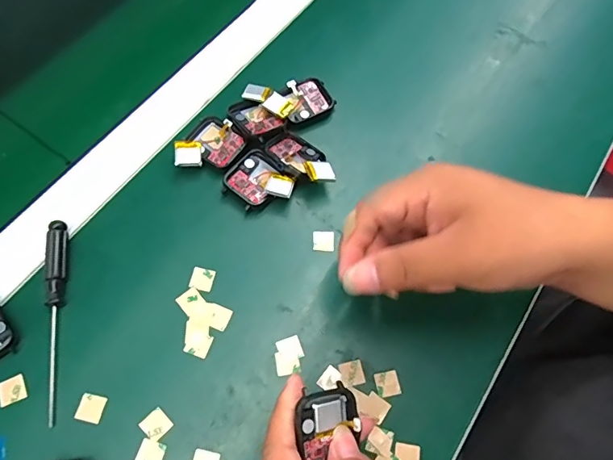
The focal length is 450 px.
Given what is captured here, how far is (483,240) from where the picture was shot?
0.23m

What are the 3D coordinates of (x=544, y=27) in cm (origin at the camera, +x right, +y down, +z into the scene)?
(22.8, -19.4, 43.3)

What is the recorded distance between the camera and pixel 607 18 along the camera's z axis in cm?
44.2

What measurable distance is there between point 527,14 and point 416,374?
366 millimetres

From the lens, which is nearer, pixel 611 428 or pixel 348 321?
pixel 611 428

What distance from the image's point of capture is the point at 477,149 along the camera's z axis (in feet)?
1.23

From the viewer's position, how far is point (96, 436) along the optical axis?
0.28 metres

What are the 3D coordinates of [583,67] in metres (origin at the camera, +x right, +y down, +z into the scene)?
(0.254, -0.149, 0.415)

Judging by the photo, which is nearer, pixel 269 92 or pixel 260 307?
pixel 260 307

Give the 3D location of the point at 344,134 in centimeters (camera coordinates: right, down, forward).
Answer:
(3.1, -7.9, 37.1)

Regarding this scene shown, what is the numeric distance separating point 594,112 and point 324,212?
26.2 centimetres

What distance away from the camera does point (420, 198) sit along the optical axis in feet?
0.82

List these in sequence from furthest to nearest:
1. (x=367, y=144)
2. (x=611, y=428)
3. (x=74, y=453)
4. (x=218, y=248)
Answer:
1. (x=367, y=144)
2. (x=218, y=248)
3. (x=74, y=453)
4. (x=611, y=428)

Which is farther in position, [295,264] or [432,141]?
[432,141]

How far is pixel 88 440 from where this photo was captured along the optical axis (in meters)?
0.28

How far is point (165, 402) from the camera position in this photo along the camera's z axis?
288 millimetres

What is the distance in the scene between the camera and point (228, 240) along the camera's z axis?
0.33 meters

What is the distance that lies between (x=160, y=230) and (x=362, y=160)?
0.17 metres

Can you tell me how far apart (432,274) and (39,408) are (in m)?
0.25

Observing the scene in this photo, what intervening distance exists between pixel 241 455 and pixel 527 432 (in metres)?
0.17

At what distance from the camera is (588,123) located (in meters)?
0.39

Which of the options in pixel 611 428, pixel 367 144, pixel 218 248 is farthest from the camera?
pixel 367 144

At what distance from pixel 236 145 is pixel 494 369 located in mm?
248
